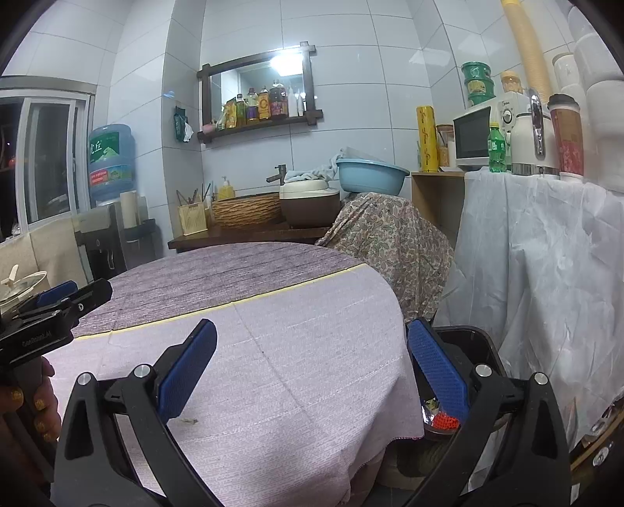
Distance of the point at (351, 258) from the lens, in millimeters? 567 millimeters from the camera.
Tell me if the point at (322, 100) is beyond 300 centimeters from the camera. Nope.
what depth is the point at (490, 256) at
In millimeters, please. Roughly 533 millimeters from the viewpoint.
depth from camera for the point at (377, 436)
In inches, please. It's 7.3 inches away.
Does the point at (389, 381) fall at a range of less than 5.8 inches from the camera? Nope.
